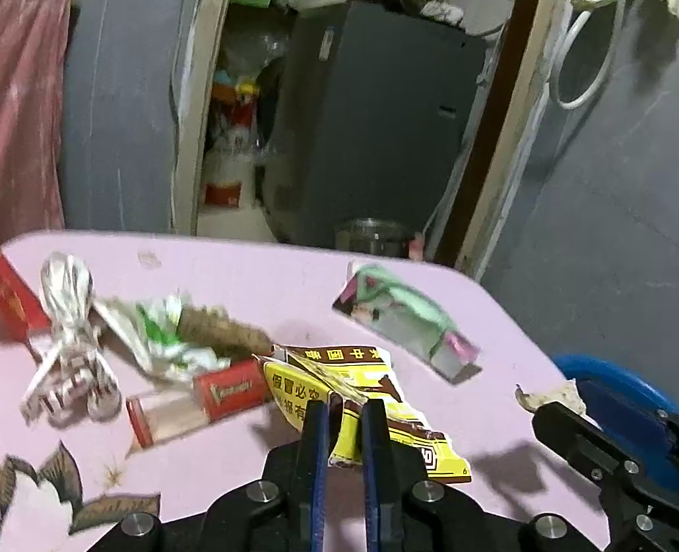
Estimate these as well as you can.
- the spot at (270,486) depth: 3 inches
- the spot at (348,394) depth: 5 inches
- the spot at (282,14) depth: 60 inches
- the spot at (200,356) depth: 8 inches
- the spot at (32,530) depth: 4 inches
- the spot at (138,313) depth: 7 inches
